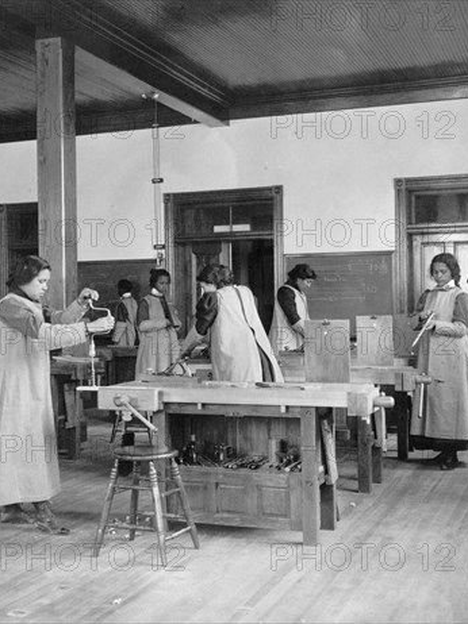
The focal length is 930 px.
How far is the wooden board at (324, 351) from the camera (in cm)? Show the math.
Endpoints: (327, 319), (327, 382)
Real size ≈ 38.3 cm
Size in the image = 382 - 319 = 63 px
Distance = focal length * real size / size in the image = 930 * 38.3 / 63 = 565.4 cm
